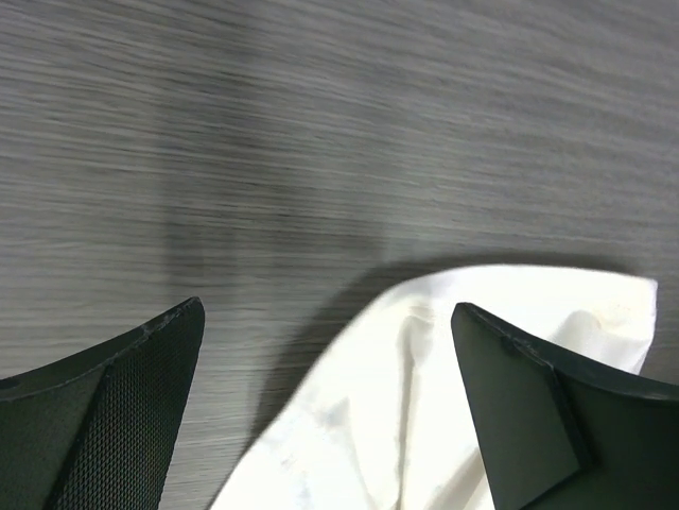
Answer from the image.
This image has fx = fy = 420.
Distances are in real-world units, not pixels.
The distance separating the spot at (x=338, y=36) and the spot at (x=247, y=380) is roughly 14.1 cm.
The distance from the spot at (x=135, y=291) to the spot at (x=434, y=31) is 14.8 cm.
Measured in 3D, the distance from the spot at (x=93, y=220) to the spot at (x=306, y=423) is 11.8 cm.
From the look of it, the spot at (x=338, y=36) is 14.7 cm from the camera.
The spot at (x=306, y=423) is farther from the camera than the spot at (x=135, y=291) by 2.9 cm.
The nearer to the camera, of the spot at (x=247, y=380) and the spot at (x=93, y=220), is the spot at (x=93, y=220).
